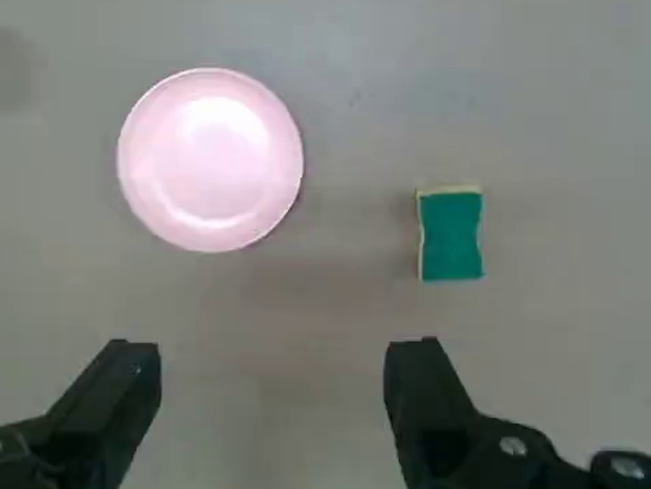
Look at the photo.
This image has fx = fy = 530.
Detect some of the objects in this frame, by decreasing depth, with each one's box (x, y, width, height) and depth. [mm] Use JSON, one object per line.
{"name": "pink plate", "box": [117, 68, 186, 185], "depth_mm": 588}
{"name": "green sponge", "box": [416, 184, 68, 97], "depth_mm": 572}

